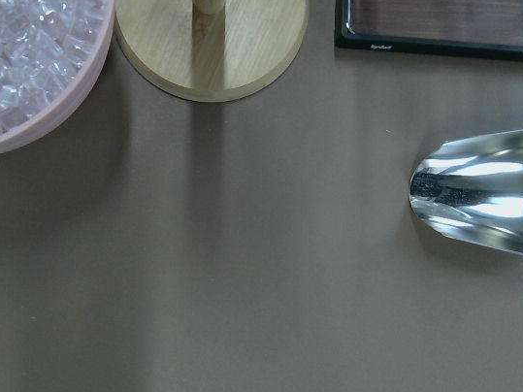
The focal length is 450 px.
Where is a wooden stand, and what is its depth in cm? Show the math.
Position in the image: (208, 40)
Opposite edges: (119, 41), (301, 41)
Span in pixels = 301 - 119 = 182 px
Real span ~ 13.7 cm
Depth = focal length * real span / span in pixels = 450 * 13.7 / 182 = 33.9 cm
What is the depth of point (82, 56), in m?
0.268
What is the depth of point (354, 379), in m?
0.332
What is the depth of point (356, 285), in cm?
33.7
